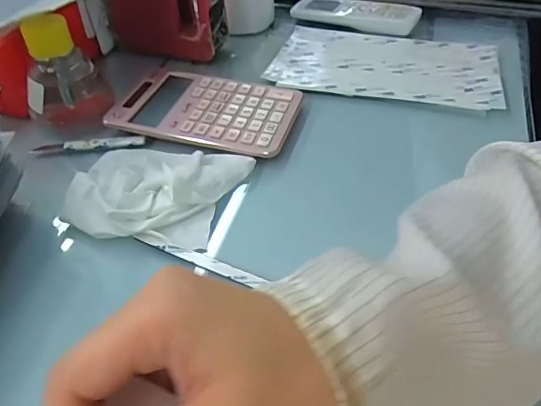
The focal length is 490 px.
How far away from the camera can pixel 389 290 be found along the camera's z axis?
0.572 ft

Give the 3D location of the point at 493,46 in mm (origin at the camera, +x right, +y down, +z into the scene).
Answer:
(254, -178, 553)

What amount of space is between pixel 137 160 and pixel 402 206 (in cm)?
35.0

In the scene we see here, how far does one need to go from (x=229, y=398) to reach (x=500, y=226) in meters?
0.158

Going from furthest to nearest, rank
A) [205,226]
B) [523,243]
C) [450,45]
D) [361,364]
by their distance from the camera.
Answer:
[450,45]
[205,226]
[523,243]
[361,364]

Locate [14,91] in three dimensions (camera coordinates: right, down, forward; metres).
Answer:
(-0.256, -0.112, 0.486)

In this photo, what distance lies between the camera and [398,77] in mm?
522

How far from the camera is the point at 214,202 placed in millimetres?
397

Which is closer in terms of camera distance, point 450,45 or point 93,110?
point 93,110

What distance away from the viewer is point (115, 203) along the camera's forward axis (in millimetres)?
395

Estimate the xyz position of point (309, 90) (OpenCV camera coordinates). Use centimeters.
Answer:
(4.1, -11.9, 51.1)

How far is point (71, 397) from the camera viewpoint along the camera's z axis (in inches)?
6.14

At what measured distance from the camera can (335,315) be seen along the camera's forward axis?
0.170 m

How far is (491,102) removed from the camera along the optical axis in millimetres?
473

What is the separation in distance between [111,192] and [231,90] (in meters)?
0.173

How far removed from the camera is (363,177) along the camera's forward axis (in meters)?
0.605

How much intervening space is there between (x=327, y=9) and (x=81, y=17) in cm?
30.1

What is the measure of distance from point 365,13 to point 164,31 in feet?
0.804

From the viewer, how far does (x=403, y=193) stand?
24.05 inches

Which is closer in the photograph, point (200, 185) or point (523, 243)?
point (523, 243)

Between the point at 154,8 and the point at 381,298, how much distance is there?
0.488 metres

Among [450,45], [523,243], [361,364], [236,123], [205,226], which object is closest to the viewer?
[361,364]

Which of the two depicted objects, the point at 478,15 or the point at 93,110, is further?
the point at 478,15
